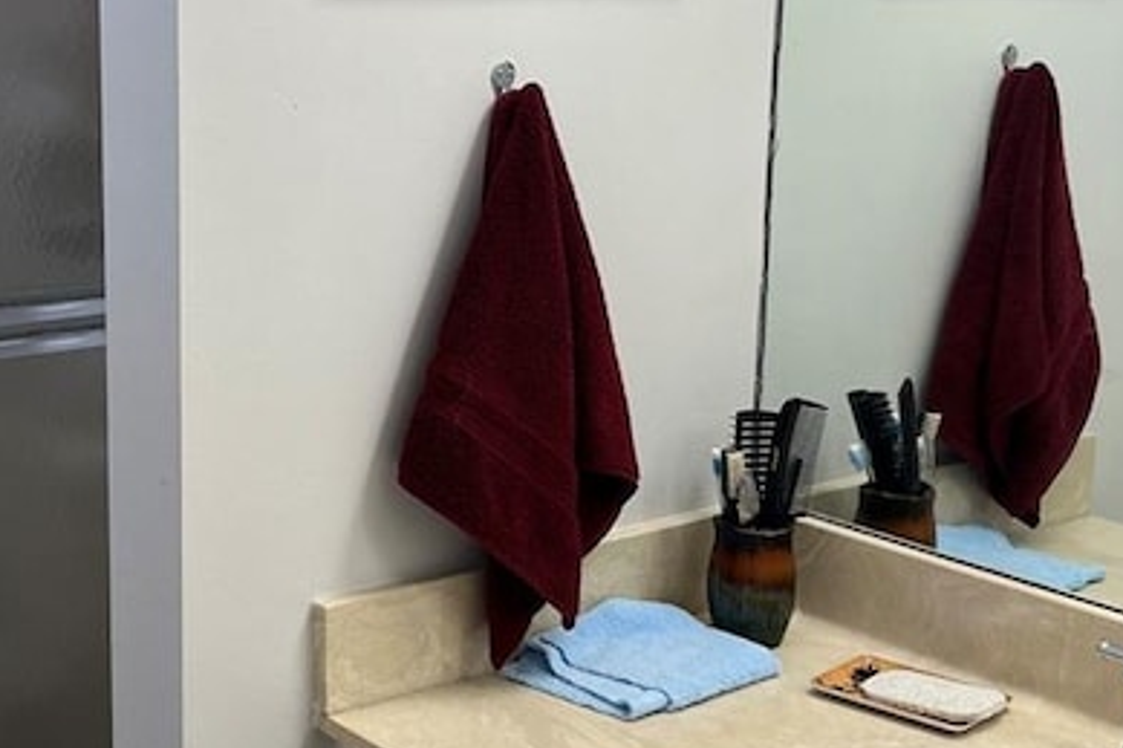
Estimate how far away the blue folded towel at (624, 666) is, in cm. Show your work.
Edge pixels: (503, 671), (778, 664)
True span ~ 26.4 cm
Span in pixels = sqrt((778 - 503)**2 + (671 - 664)**2) = 275 px
Focal length ~ 1820 px
Depth = focal length * true span / span in pixels = 1820 * 26.4 / 275 = 174.7 cm
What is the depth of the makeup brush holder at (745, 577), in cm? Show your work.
Edge pixels: (753, 525), (753, 643)
True span ~ 11.8 cm
Span in pixels = 643 - 525 = 118 px
Depth = focal length * true span / span in pixels = 1820 * 11.8 / 118 = 182.0 cm
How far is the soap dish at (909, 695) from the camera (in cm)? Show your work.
Edge pixels: (820, 673), (1001, 718)
True span ~ 17.3 cm
Span in pixels = sqrt((1001 - 820)**2 + (718 - 673)**2) = 187 px
Depth = focal length * true span / span in pixels = 1820 * 17.3 / 187 = 168.4 cm
